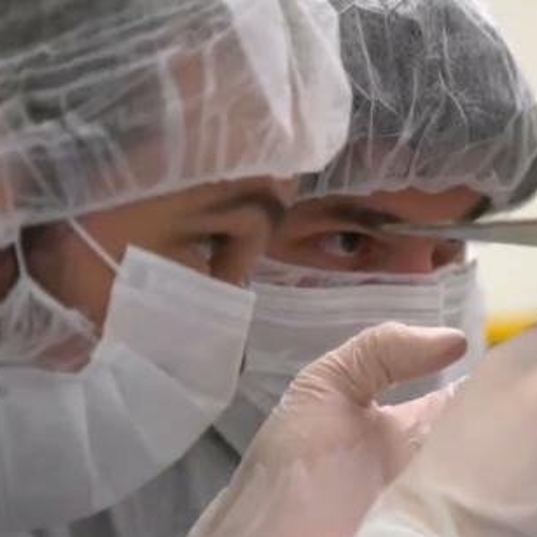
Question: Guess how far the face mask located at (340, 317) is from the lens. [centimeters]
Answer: 87.0 cm

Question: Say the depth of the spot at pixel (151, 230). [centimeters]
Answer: 66.2 cm

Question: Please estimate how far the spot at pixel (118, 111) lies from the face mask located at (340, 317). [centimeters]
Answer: 25.2 cm

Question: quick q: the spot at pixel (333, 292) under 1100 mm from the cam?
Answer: yes

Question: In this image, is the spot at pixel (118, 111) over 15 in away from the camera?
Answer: yes

